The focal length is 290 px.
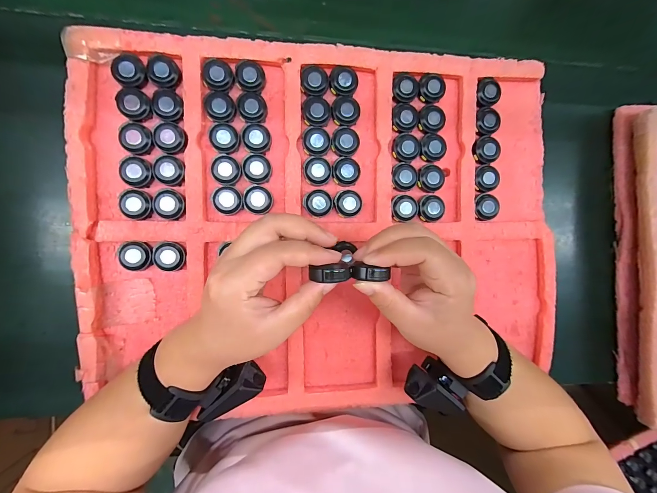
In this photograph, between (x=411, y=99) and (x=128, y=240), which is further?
(x=411, y=99)

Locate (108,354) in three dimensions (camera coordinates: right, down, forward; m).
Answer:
(-0.216, 0.105, 0.288)

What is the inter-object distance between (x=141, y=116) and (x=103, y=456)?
29.7 centimetres

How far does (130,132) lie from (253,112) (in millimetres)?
118

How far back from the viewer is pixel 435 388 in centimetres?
26.8

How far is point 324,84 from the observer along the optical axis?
305 mm

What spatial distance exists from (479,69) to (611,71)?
0.615 ft

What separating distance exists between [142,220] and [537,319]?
17.70 inches

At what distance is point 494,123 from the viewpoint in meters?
0.330

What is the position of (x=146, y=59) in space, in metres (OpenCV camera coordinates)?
(-0.178, -0.182, 0.286)

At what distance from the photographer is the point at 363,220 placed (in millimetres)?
327

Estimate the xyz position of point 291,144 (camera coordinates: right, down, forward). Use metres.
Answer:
(-0.038, -0.106, 0.304)

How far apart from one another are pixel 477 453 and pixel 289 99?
60.4cm

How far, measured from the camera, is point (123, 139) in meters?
0.282

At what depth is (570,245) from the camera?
0.388 m

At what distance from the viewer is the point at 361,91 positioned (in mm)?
323

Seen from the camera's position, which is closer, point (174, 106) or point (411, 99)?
point (174, 106)

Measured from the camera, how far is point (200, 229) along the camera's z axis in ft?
0.962

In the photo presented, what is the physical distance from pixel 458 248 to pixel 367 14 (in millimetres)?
299

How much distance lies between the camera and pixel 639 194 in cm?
34.9

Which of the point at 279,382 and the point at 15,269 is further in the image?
the point at 15,269
